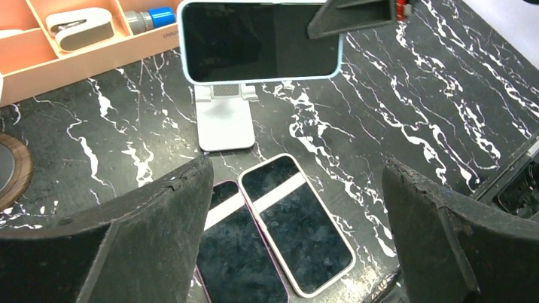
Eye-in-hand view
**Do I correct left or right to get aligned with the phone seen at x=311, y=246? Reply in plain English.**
The phone seen at x=311, y=246? right.

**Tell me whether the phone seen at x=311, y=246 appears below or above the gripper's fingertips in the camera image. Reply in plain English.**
In the camera image, the phone seen at x=311, y=246 is below the gripper's fingertips.

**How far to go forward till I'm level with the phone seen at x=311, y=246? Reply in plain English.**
Estimated 4.1 cm.

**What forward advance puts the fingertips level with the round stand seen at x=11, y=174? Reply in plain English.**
8.1 cm in the pointing direction.

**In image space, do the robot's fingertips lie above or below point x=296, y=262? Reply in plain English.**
In the photo, the robot's fingertips are above point x=296, y=262.

